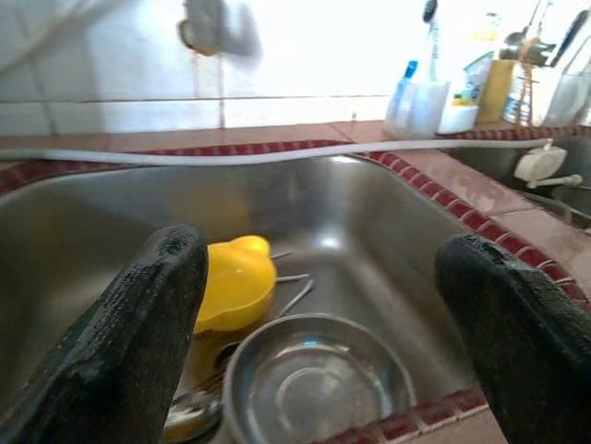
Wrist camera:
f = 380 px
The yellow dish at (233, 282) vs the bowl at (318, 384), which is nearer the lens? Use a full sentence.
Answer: In the comparison between the yellow dish at (233, 282) and the bowl at (318, 384), the closer to the camera is the bowl.
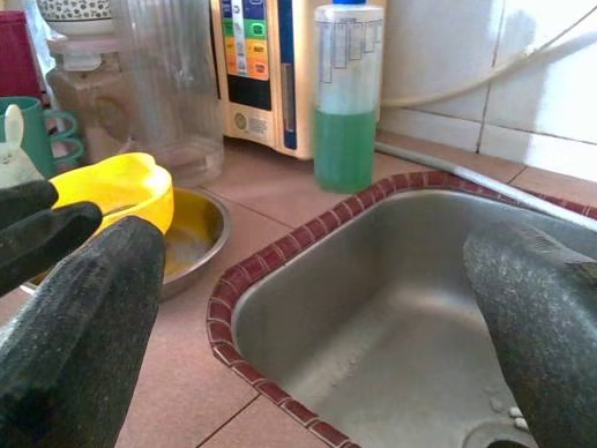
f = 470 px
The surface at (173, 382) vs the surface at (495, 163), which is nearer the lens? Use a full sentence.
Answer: In the comparison between the surface at (173, 382) and the surface at (495, 163), the closer to the camera is the surface at (173, 382).
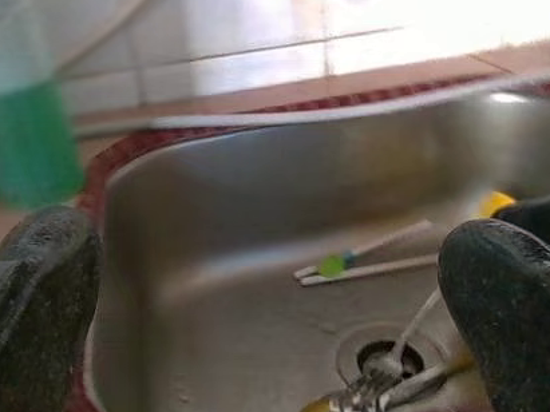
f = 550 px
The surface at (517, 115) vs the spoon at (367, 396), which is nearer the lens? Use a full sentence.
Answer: In the comparison between the surface at (517, 115) and the spoon at (367, 396), the closer to the camera is the spoon at (367, 396).
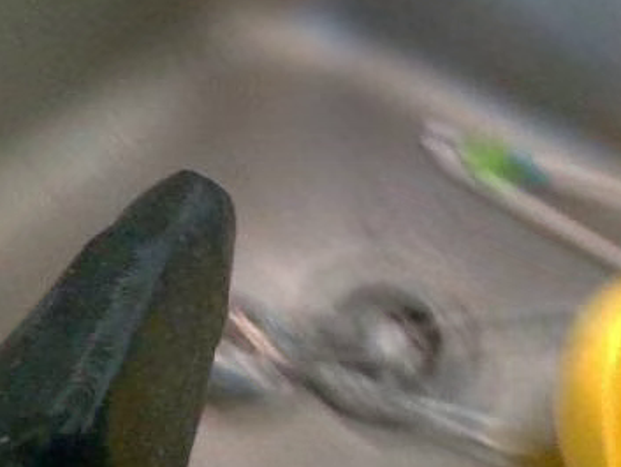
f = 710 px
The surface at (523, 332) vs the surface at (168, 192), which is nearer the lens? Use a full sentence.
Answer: In the comparison between the surface at (523, 332) and the surface at (168, 192), the closer to the camera is the surface at (168, 192).
